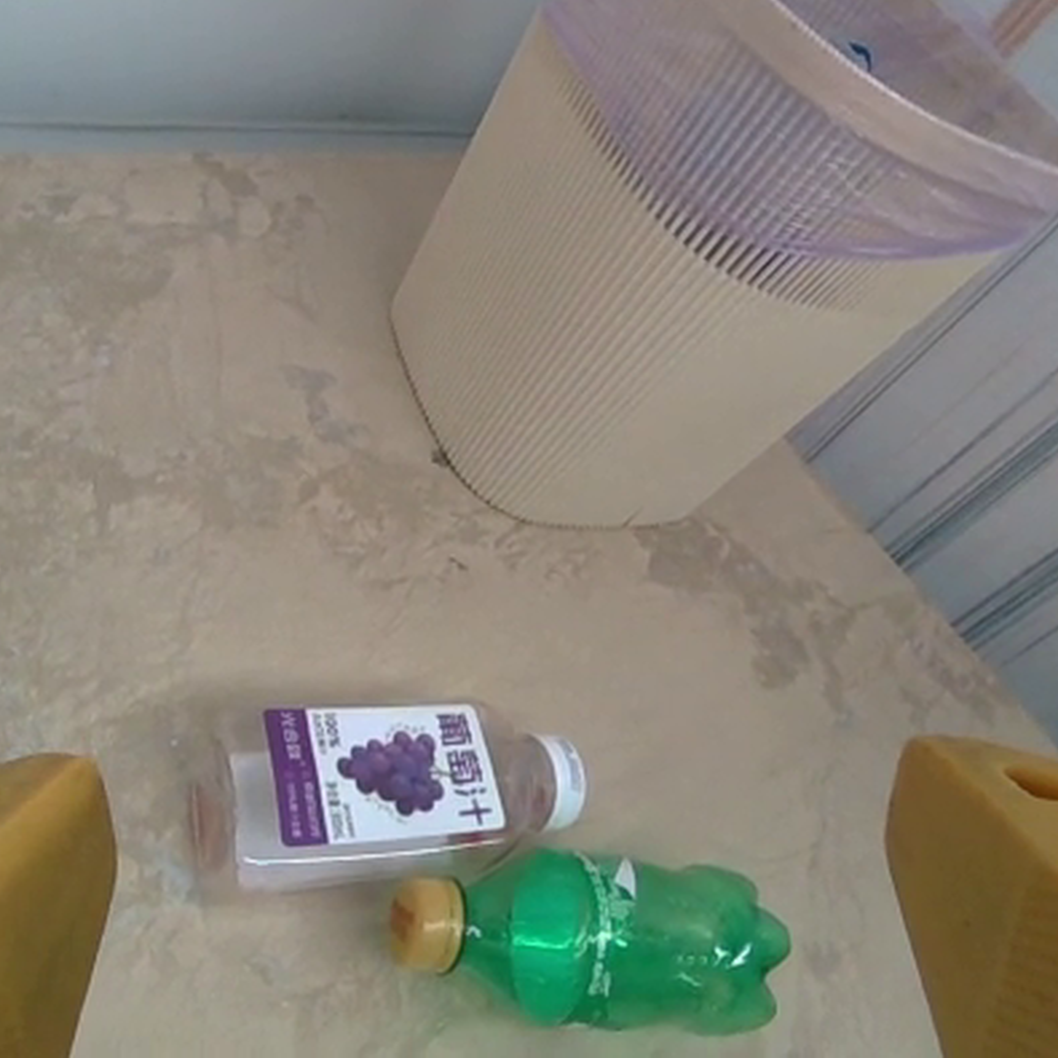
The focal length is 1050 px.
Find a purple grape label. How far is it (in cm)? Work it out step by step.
Location: (287, 724)
Edge pixels: (284, 710), (306, 845)
Size in the image = √((306 - 284)² + (845 - 710)²) = 137 px
Actual size ≈ 4.9 cm
Depth = focal length × actual size / size in the image = 1050 × 4.9 / 137 = 37.6 cm
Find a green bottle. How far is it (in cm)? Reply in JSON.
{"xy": [614, 944], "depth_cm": 37.3}
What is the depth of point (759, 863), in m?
0.509
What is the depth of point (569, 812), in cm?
42.9
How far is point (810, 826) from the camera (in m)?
0.542
